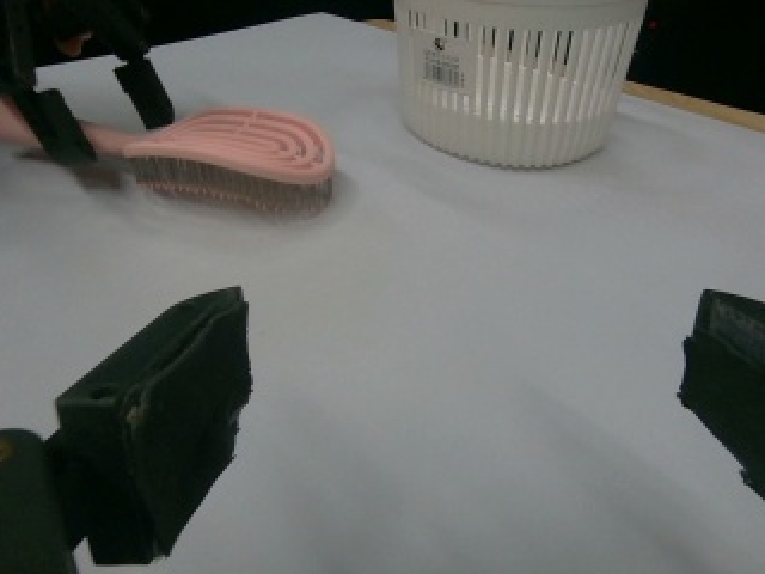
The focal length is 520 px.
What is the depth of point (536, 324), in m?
0.22
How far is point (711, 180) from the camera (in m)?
0.32
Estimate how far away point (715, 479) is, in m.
0.17
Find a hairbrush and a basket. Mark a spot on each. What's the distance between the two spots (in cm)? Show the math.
Hairbrush: at (247, 156), depth ≈ 26.3 cm
Basket: at (512, 65), depth ≈ 28.2 cm
Gap across the image ≈ 14.9 cm
Depth gap = 28.2 − 26.3 = 1.9 cm
Total distance = √(gap across the image² + depth gap²) = √(14.9² + 1.9²) = 15.0 cm
